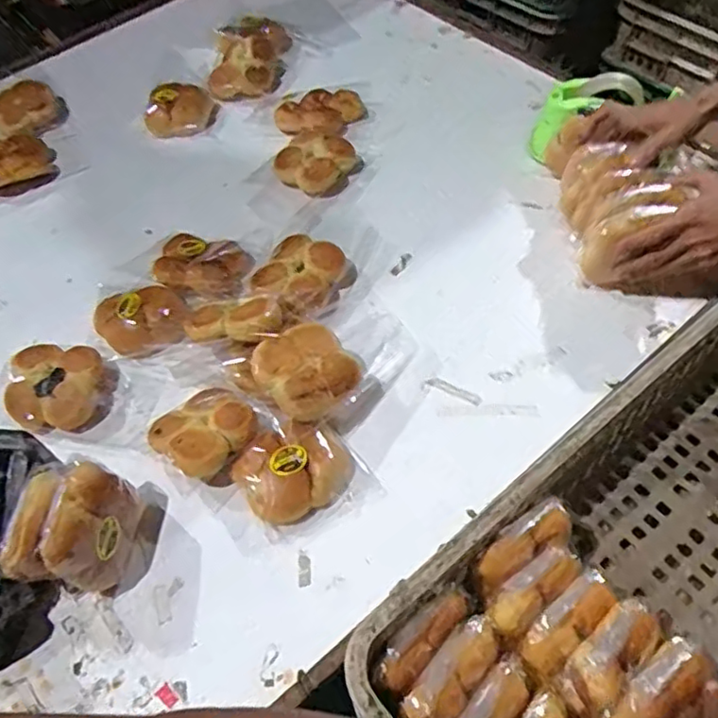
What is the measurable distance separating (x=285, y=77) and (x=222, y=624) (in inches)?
33.77

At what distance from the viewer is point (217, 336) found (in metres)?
0.712

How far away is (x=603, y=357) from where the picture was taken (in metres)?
0.763

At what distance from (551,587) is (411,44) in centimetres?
91.6

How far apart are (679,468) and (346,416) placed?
0.364 m

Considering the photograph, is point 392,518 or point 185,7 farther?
point 185,7

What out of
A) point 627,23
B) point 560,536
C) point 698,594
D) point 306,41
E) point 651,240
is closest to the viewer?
point 560,536

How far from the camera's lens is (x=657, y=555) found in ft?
2.143

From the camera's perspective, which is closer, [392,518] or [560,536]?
[560,536]

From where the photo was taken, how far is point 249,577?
0.627m

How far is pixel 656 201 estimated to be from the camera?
0.762 meters

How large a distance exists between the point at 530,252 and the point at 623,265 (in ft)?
0.433

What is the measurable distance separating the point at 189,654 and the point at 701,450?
0.575m

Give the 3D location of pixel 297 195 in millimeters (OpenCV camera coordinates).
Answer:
(-90, -237, 910)

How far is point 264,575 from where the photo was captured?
2.054ft

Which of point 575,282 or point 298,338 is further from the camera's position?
point 575,282

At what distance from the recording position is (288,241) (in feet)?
2.731

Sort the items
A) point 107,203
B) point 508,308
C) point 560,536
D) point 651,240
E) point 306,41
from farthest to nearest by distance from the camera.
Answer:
1. point 306,41
2. point 107,203
3. point 508,308
4. point 651,240
5. point 560,536

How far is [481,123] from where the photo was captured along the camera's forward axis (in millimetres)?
1060

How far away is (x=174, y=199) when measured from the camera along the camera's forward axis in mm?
1020

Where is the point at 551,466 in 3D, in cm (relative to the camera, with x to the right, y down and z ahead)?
(17.1, 9.6, 57.1)

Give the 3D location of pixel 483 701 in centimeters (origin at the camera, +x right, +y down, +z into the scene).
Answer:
(9.6, 26.4, 49.0)

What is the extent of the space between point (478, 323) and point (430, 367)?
97mm
